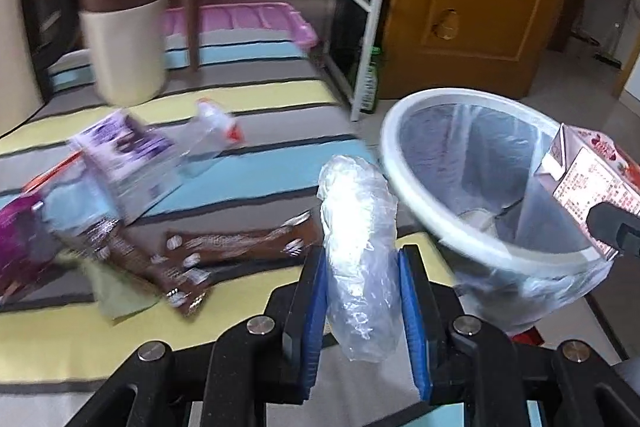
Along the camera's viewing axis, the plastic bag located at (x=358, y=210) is 12 centimeters out.
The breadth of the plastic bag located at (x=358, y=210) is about 2 centimeters.
